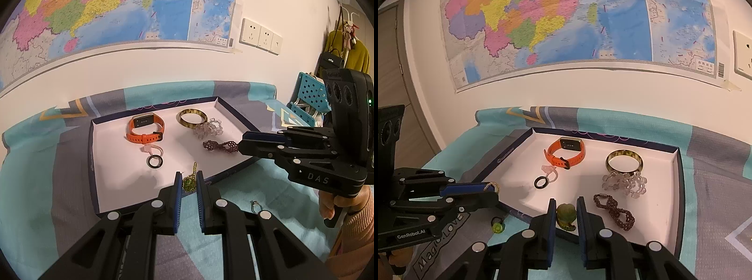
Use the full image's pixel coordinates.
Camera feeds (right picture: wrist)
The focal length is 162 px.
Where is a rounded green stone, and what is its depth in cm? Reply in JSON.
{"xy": [566, 213], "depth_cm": 11.8}
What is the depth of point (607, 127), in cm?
33.7
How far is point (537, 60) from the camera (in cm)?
33.4
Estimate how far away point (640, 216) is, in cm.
18.0
